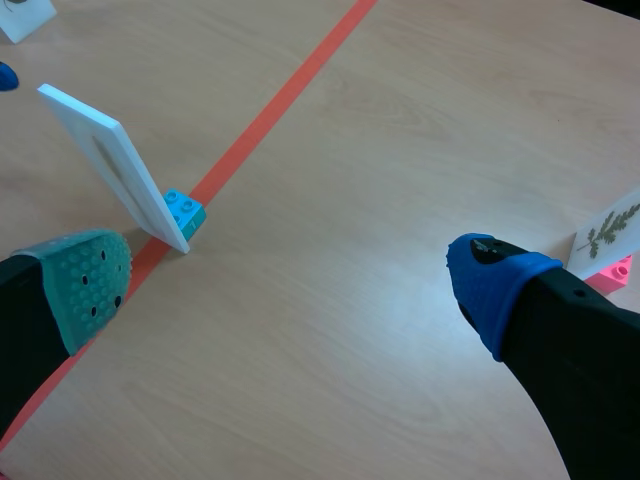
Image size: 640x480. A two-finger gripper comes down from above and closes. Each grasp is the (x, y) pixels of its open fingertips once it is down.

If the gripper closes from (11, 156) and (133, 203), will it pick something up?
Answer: No

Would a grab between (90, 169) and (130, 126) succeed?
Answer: Yes

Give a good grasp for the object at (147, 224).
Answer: [[43, 122], [160, 166]]

